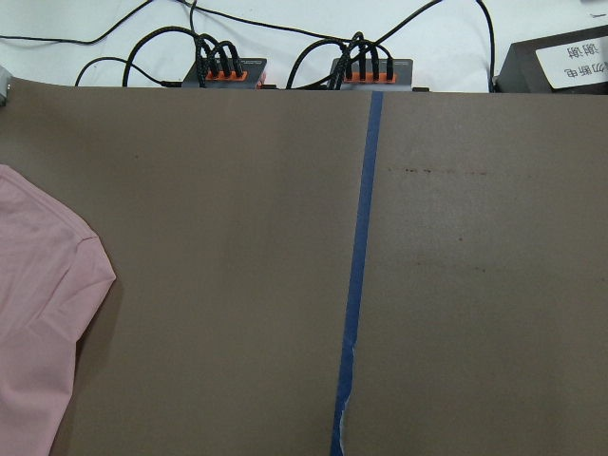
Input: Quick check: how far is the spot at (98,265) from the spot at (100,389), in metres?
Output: 0.101 metres
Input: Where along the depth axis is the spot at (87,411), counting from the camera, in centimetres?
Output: 33.4 centimetres
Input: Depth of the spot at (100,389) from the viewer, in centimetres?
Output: 33.8 centimetres
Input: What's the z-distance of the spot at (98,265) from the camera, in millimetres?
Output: 372 millimetres
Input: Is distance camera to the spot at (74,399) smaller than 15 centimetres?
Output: no
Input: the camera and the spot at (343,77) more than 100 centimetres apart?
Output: no
